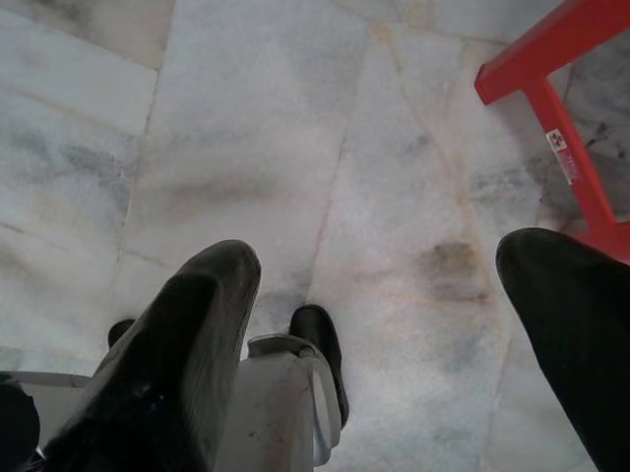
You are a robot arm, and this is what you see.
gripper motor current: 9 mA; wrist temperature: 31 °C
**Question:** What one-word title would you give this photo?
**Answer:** Downward

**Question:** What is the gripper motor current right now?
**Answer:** It's 9 mA.

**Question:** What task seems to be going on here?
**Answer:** The gripper is held open above a bare patch of floor, but no clear task can be made out.

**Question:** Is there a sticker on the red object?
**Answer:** Yes, a small whitish one.

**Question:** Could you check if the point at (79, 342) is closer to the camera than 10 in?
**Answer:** no

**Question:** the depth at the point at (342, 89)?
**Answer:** about 24.8 in

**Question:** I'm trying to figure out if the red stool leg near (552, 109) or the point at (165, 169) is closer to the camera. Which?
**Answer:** the red stool leg near (552, 109)

